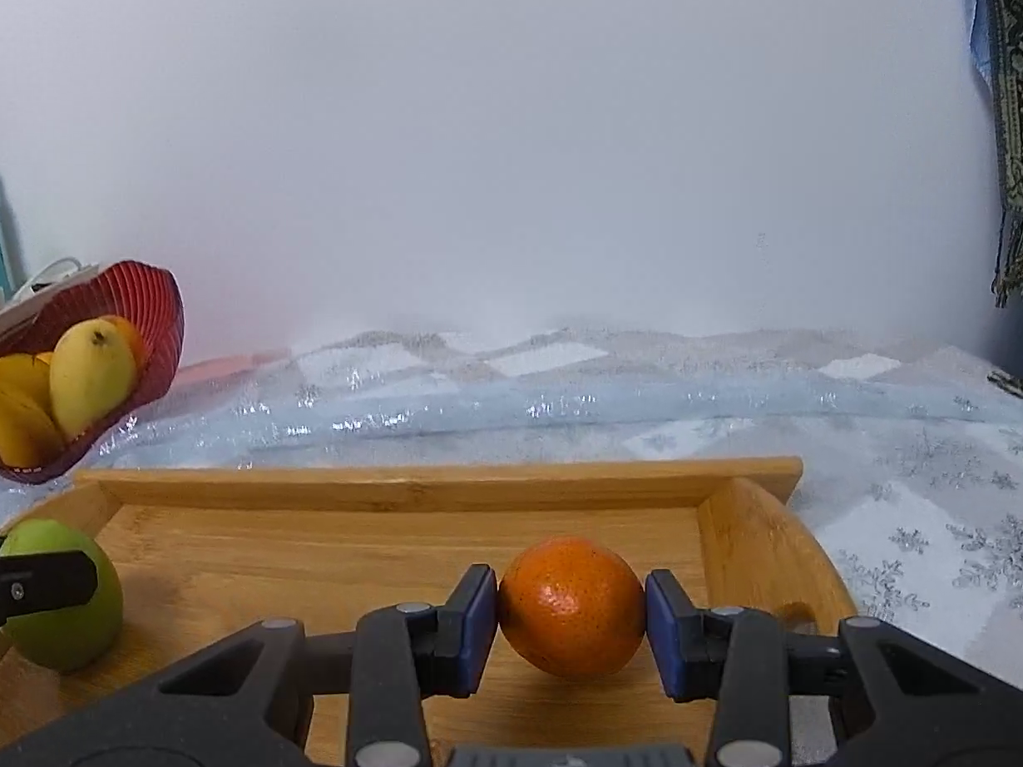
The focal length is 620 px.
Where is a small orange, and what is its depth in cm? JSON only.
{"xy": [571, 600], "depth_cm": 12.7}
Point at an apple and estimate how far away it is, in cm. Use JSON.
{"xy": [68, 637], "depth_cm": 16.3}
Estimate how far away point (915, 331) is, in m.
0.53
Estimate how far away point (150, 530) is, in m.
0.26
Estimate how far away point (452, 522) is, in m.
0.25
